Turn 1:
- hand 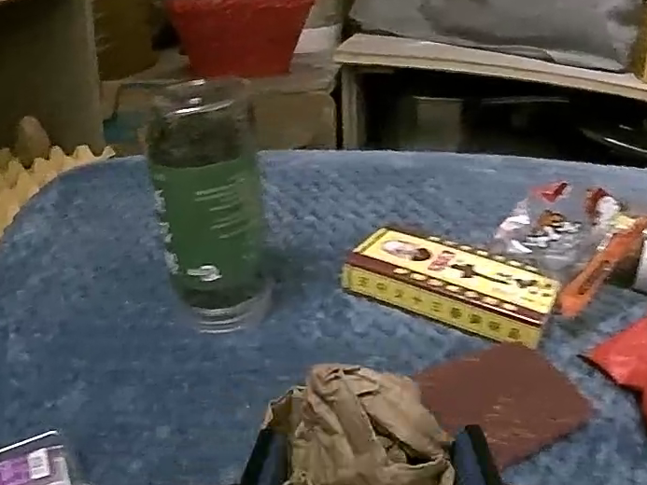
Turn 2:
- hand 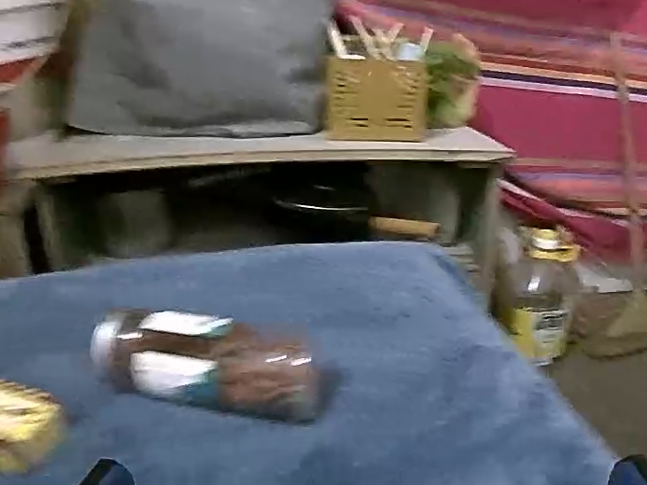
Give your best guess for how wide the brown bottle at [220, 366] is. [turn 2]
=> 6.0 cm.
